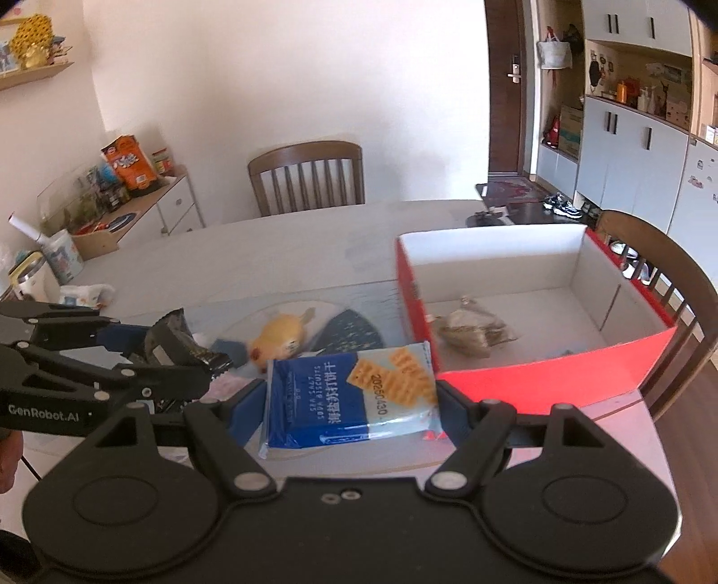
[request] Longest visible extent of the blue cracker packet?
A. 2 cm
B. 7 cm
C. 4 cm
[reply] B
[request] which is deeper the red box or the blue cracker packet
A. the blue cracker packet
B. the red box
[reply] B
